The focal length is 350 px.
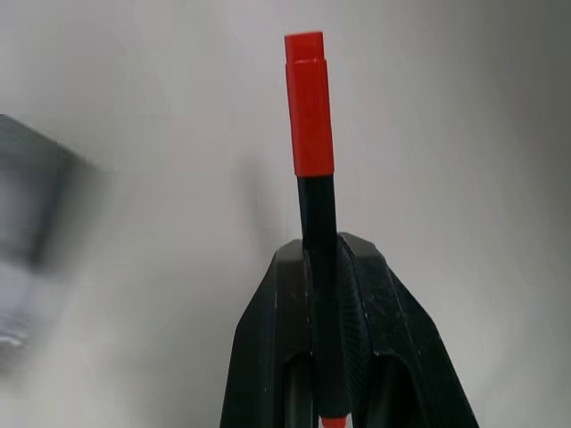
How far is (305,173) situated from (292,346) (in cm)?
4.1

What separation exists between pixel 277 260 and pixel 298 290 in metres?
0.012

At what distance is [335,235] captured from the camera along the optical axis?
9.0cm

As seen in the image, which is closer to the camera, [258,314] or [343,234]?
[258,314]

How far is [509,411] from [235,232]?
0.132 m

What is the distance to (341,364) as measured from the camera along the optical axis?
2.86 inches

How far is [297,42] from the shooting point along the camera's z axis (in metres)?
0.078

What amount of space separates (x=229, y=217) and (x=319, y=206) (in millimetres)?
71

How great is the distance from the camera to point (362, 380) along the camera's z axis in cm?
6.2

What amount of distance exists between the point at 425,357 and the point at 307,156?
1.93 inches

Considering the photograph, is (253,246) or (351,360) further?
(253,246)

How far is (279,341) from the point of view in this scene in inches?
2.41

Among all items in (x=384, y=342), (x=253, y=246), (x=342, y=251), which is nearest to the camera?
(x=384, y=342)

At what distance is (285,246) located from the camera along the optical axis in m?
0.090

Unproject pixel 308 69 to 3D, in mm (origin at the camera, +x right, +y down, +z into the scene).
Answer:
(5, -33, 79)

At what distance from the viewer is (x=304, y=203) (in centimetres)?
8.8

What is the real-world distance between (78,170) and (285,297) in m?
0.135

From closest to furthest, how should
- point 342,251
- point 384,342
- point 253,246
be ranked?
point 384,342, point 342,251, point 253,246

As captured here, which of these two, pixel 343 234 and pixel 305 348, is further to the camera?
pixel 343 234

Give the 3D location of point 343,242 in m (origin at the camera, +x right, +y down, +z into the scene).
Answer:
(0.015, 0.007, 0.087)

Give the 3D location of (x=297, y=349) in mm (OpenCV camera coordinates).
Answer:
(2, 23, 60)

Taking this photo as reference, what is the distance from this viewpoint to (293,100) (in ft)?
0.264

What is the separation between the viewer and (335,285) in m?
0.079
